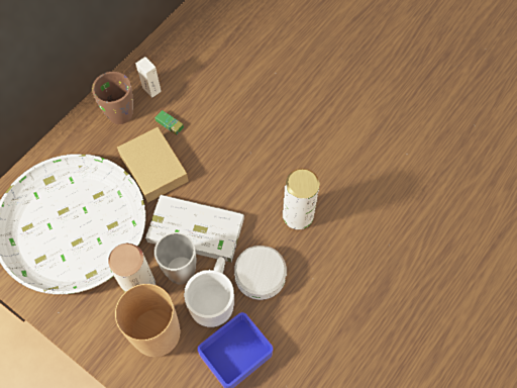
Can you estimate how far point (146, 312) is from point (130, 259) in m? 0.14
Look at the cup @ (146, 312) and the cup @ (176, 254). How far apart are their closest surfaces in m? 0.04
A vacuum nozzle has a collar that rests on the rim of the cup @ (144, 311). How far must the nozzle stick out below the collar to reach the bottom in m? 0.12
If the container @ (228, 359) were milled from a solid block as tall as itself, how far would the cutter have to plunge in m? 0.03
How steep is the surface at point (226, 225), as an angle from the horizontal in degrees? 0
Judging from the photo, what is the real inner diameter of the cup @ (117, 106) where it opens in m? 0.06
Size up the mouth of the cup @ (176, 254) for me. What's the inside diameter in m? 0.06
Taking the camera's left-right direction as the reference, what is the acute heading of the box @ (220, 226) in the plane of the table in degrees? 14
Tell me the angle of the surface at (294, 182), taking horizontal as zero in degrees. 2
